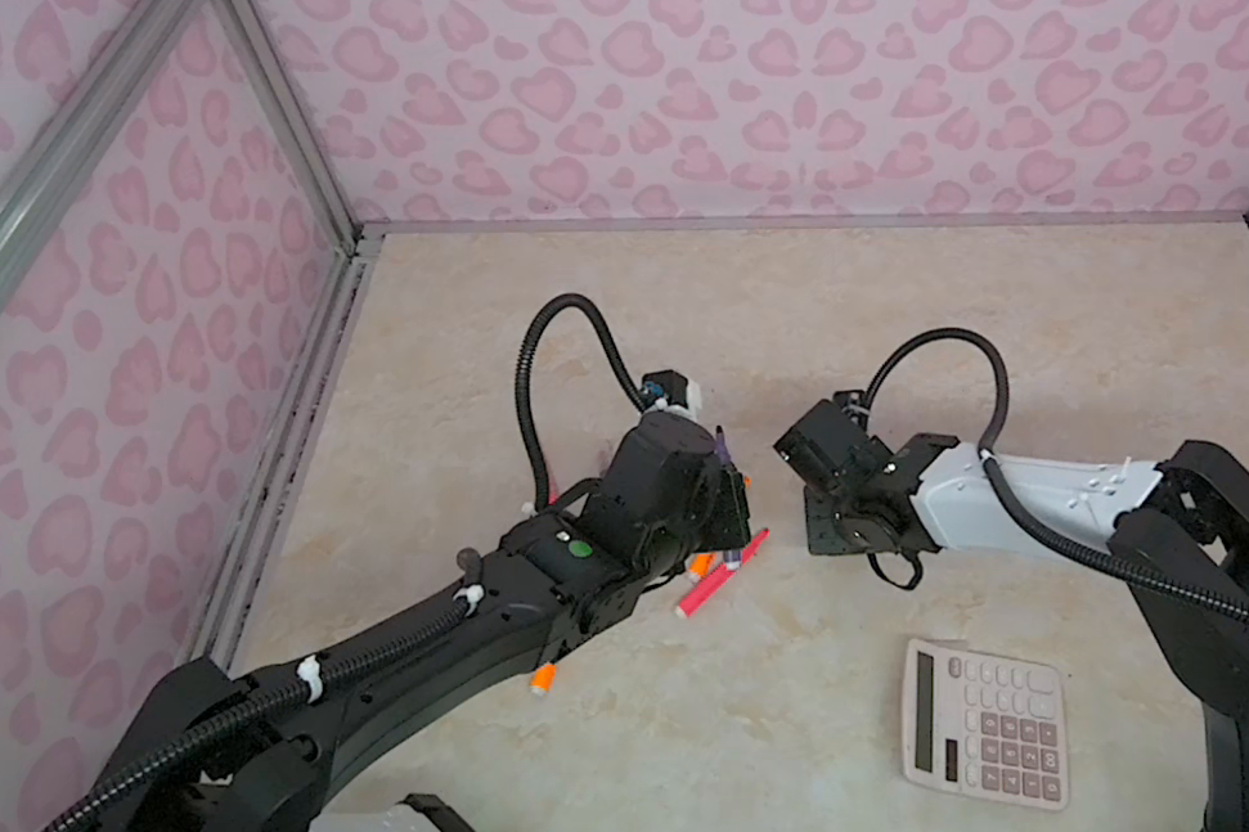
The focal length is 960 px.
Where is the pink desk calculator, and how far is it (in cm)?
(979, 723), 82.3 cm
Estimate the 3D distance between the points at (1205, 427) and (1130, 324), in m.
0.147
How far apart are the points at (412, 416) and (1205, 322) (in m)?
0.917
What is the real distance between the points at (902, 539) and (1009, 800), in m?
0.272
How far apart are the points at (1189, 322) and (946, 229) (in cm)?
30.8
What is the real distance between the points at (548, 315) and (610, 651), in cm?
38.9
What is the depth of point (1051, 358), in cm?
110.2
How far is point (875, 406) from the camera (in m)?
0.880
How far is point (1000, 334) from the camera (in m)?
1.125
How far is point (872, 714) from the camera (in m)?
0.850
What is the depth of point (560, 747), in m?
0.837
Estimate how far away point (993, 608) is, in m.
0.916
